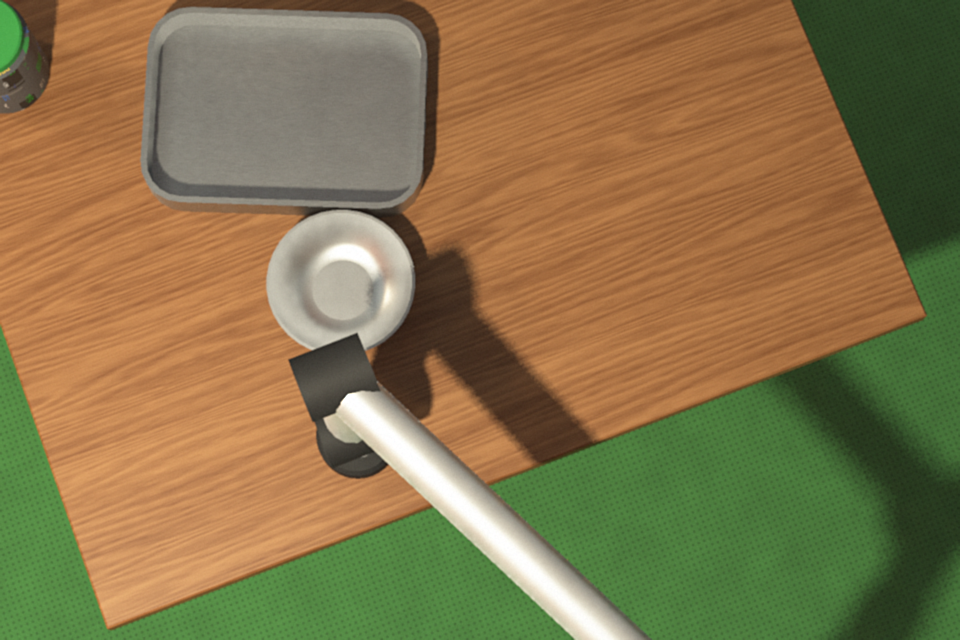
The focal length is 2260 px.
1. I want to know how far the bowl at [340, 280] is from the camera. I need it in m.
2.33 m
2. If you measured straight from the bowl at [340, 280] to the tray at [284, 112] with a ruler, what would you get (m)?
0.19 m
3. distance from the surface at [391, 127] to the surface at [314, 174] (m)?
0.09 m
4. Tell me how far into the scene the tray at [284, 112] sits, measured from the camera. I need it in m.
2.36 m
